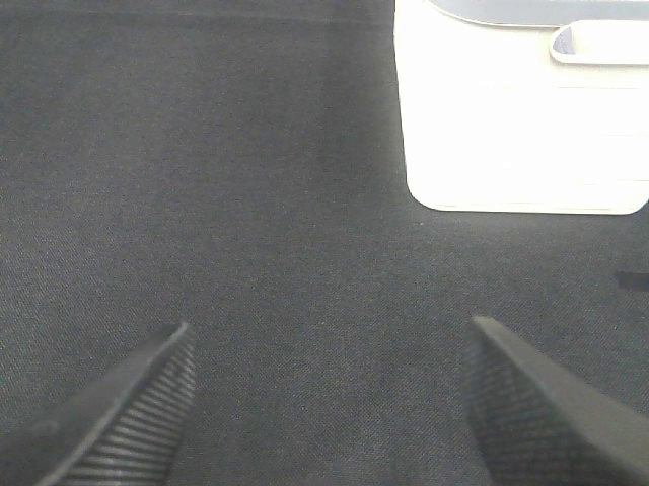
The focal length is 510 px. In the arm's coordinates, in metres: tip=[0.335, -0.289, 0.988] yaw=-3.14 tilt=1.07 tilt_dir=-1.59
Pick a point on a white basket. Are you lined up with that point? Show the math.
White basket: pixel (522, 112)
Going straight down, the gripper lands: below the image
Gap right in the image ≈ 0.151 m
Gap up in the image ≈ 0.245 m
Image right, in the arm's axes = (cos(yaw), sin(yaw)) = (cos(-3.14), sin(-3.14)) = (-1.000, -0.002)
Image up, in the arm's axes = (-sin(yaw), cos(yaw)) = (0.002, -1.000)
Move = gap right × image right + gap up × image up = 0.151 × (-1.000, -0.002) + 0.245 × (0.002, -1.000) = (-0.151, -0.245) m
New position = tip + move = (0.335, -0.289) + (-0.151, -0.245) = (0.184, -0.534) m
Length of the move = √((-0.151)² + (-0.245)²) = 0.288 m
Lined up (within 0.02 m)? 0.288 ≥ 0.02, so no
